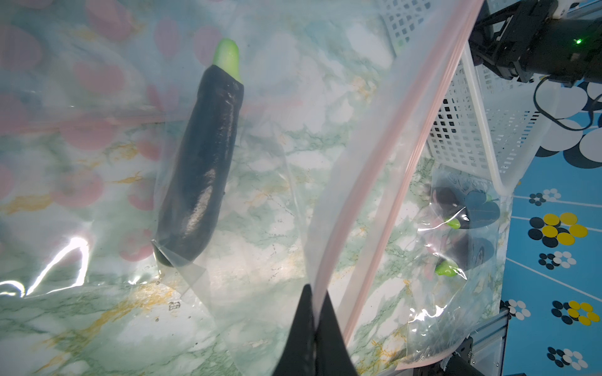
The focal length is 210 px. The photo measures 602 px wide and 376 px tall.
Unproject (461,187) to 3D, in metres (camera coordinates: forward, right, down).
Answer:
(0.387, 0.277, 0.018)

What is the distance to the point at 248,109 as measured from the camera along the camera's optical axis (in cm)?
21.8

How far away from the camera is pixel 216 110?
0.530ft

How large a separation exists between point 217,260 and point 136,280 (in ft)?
0.212

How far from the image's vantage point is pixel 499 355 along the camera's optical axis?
0.591m

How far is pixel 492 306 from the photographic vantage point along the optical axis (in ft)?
1.812

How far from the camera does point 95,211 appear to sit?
0.166 m

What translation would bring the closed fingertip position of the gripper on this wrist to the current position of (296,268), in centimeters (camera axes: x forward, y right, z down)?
(16.3, -1.8, 5.4)

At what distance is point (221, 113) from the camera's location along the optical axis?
0.164 meters

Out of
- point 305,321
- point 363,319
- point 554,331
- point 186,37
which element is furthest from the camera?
point 554,331

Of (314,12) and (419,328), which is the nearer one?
(314,12)

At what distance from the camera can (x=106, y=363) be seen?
0.578 feet

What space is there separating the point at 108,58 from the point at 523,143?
1.784 feet

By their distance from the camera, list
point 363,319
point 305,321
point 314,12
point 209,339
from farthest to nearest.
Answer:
point 363,319
point 314,12
point 209,339
point 305,321

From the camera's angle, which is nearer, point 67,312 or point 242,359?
point 67,312

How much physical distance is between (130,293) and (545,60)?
48.7 centimetres

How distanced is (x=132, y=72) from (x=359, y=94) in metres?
0.243

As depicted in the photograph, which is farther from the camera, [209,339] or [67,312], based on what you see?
[209,339]

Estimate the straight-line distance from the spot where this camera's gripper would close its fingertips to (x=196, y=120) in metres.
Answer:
0.144

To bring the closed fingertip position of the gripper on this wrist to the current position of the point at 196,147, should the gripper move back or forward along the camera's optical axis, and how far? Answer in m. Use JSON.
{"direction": "forward", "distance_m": 0.066}

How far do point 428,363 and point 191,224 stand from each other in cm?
47.8

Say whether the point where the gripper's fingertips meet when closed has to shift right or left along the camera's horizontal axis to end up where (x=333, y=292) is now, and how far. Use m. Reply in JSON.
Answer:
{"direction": "right", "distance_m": 0.030}

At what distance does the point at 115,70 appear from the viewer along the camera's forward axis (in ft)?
0.545

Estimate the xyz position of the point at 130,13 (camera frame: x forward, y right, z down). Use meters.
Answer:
(0.168, -0.145, -0.122)

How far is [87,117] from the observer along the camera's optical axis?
0.161 meters

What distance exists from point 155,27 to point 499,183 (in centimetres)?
42.5

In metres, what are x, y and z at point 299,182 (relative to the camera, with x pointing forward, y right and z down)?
(0.253, -0.013, 0.006)
